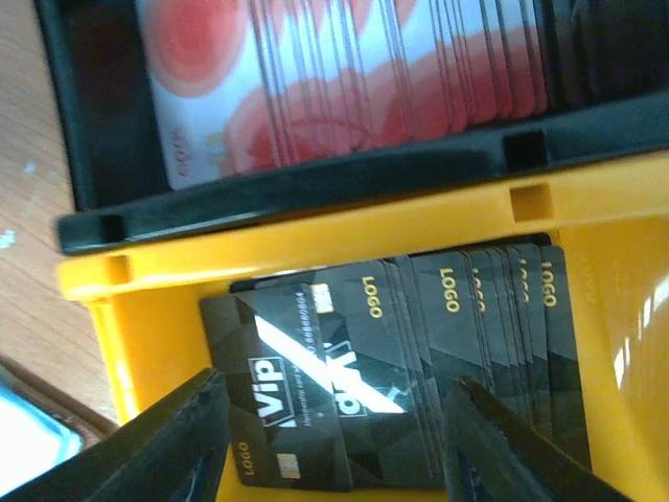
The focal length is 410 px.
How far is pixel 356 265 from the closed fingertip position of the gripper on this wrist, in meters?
0.059

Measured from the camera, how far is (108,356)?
13.9 centimetres

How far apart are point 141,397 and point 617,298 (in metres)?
0.166

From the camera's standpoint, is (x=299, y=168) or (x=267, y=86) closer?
(x=299, y=168)

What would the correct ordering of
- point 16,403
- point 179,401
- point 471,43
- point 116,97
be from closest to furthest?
1. point 179,401
2. point 471,43
3. point 116,97
4. point 16,403

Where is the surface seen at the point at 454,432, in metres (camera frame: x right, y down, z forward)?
(0.026, 0.039, 0.087)

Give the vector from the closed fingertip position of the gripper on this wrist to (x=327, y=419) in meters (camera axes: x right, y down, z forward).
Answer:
(-0.004, 0.034, 0.064)

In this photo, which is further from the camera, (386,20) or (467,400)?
(386,20)

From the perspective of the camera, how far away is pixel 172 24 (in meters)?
0.155

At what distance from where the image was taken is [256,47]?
14.6 cm

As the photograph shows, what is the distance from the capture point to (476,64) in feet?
0.430

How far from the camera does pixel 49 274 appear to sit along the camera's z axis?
19.5 cm

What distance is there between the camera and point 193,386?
78 millimetres

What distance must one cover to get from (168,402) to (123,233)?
42 millimetres

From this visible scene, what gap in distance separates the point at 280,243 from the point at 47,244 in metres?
0.167

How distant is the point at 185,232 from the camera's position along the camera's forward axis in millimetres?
90

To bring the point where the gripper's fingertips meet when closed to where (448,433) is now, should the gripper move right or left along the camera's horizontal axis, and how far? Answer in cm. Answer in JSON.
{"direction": "right", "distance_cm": 2.4}

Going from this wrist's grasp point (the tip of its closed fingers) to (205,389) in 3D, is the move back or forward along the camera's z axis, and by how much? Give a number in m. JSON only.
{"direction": "back", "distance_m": 0.017}

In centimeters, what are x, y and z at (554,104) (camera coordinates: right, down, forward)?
(7.0, -4.6, 12.9)

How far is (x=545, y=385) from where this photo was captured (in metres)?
0.141

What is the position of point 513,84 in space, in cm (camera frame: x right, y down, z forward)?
(5.8, -5.3, 13.0)

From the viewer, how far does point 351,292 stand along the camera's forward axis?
150mm

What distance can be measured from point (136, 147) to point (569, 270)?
16.3cm

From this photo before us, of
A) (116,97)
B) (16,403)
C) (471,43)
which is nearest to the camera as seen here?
(471,43)
